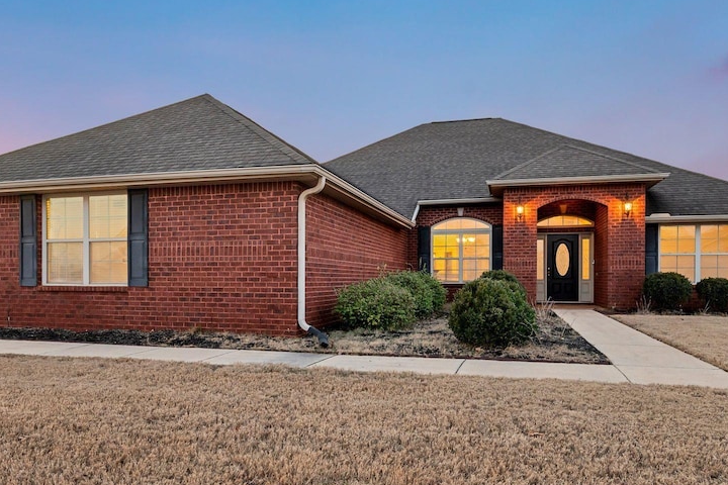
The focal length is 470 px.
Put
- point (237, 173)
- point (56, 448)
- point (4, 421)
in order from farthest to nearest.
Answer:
point (237, 173) > point (4, 421) > point (56, 448)

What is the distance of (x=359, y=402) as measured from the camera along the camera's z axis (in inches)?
150

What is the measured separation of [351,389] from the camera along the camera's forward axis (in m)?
4.24

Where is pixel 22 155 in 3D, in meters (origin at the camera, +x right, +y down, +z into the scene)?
(-7.26, -1.84, 9.87)

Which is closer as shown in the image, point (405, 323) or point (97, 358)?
point (97, 358)

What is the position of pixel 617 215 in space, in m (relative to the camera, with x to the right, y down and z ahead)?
(6.65, -0.67, 12.54)

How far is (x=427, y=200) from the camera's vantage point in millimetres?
14550

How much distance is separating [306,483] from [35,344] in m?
6.77

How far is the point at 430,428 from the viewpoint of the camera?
316cm

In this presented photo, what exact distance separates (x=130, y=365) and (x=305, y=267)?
3.17 m

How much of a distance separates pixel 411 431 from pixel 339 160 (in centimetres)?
1718

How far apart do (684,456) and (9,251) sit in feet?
35.1

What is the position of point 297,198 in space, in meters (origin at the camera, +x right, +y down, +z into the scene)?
(-1.09, -0.70, 7.65)

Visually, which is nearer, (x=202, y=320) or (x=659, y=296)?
(x=202, y=320)

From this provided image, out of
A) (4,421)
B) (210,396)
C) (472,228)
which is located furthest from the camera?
(472,228)

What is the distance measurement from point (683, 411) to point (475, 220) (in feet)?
36.4

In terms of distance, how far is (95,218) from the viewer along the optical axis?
860 cm

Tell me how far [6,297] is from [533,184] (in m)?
12.4

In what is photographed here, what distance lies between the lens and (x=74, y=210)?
870 cm

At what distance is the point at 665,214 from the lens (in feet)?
42.7

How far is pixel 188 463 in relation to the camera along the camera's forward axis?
2531 millimetres

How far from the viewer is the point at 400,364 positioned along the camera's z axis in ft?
18.3

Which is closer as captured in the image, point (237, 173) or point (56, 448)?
point (56, 448)
